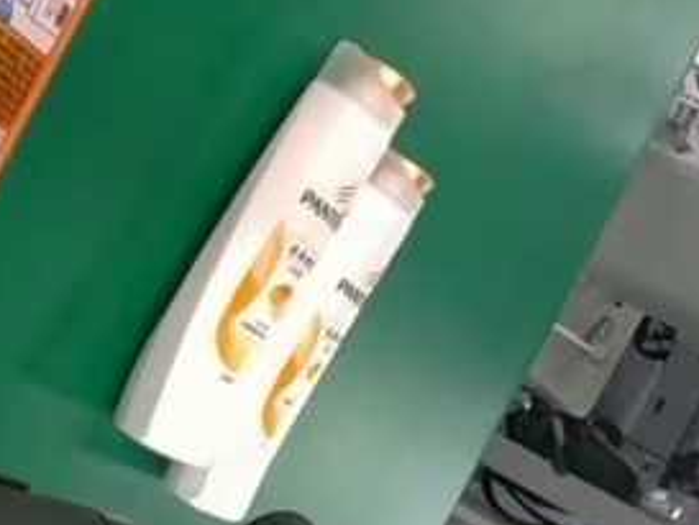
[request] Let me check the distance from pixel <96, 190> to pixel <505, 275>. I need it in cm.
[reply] Approximately 39.9 cm.
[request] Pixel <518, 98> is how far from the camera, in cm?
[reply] Approximately 67.0 cm.
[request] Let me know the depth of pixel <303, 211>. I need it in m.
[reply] Approximately 0.479 m.
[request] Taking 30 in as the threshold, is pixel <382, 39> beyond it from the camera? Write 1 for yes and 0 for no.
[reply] 0
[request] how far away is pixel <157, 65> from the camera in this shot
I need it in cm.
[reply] Approximately 42.1 cm.
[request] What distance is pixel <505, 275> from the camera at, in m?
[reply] Approximately 0.764 m.
